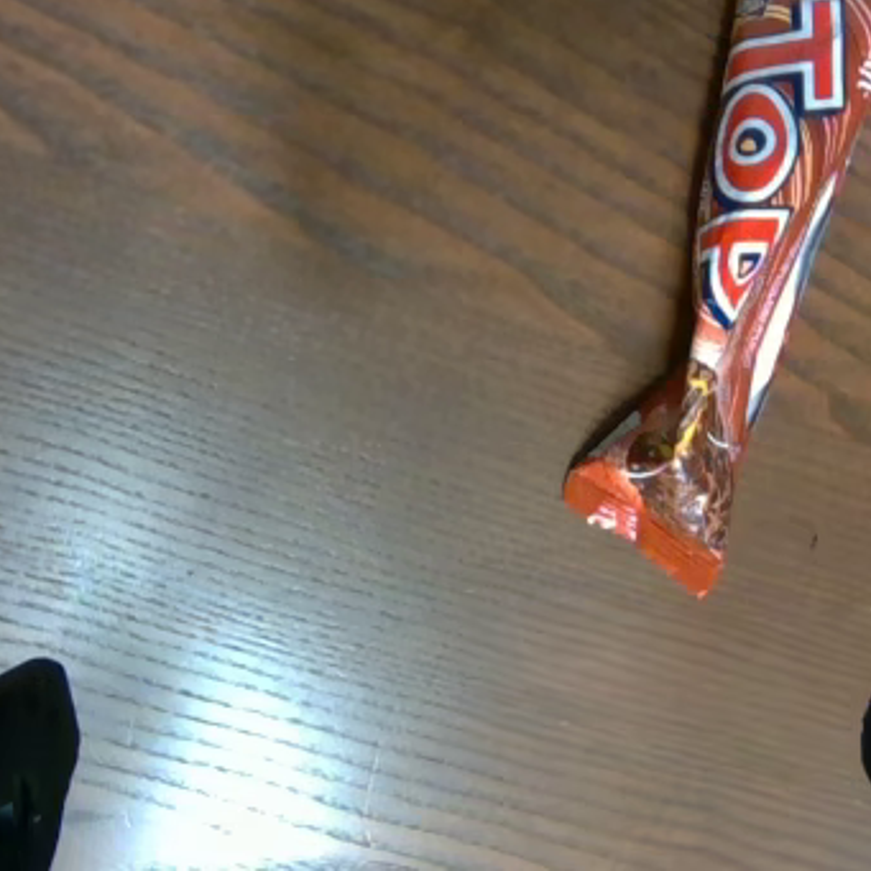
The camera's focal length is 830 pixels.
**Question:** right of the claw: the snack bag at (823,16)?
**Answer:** yes

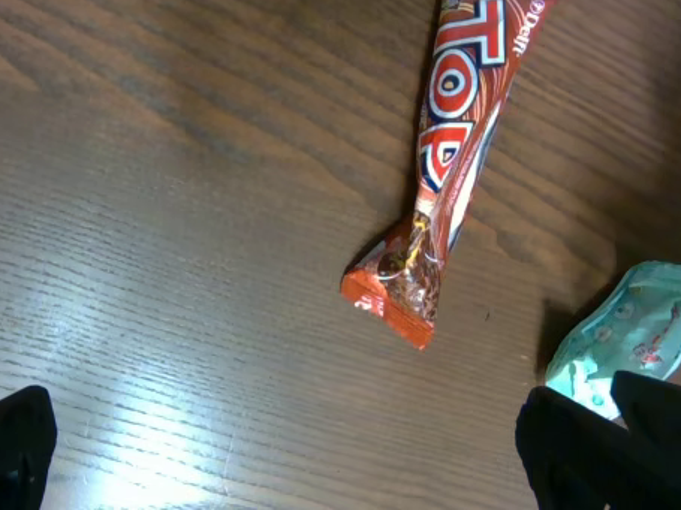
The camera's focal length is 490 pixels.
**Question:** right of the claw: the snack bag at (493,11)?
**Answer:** yes

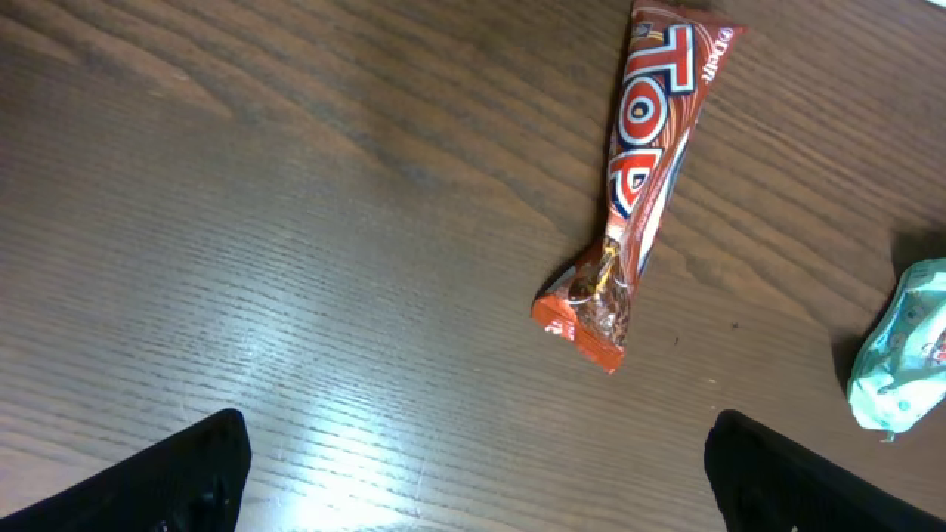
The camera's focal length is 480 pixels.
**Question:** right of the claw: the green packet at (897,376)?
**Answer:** yes

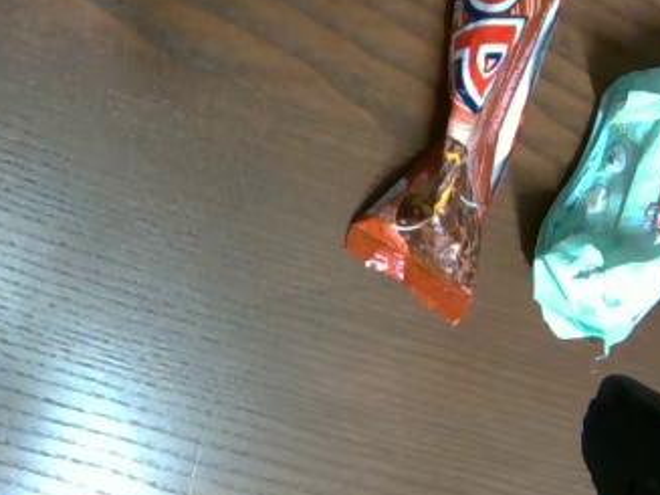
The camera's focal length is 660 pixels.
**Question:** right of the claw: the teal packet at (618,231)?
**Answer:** yes

